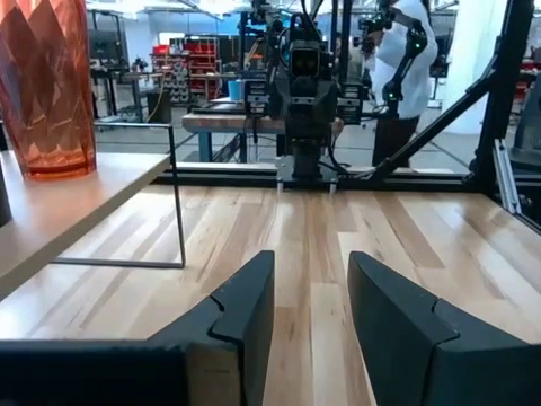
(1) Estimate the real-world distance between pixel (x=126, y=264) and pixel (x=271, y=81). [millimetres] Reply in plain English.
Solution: The distance of pixel (x=126, y=264) from pixel (x=271, y=81) is about 366 mm.
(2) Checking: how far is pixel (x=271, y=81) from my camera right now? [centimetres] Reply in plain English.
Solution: From the lens, pixel (x=271, y=81) is about 61.6 cm away.
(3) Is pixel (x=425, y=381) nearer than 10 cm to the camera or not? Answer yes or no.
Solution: yes
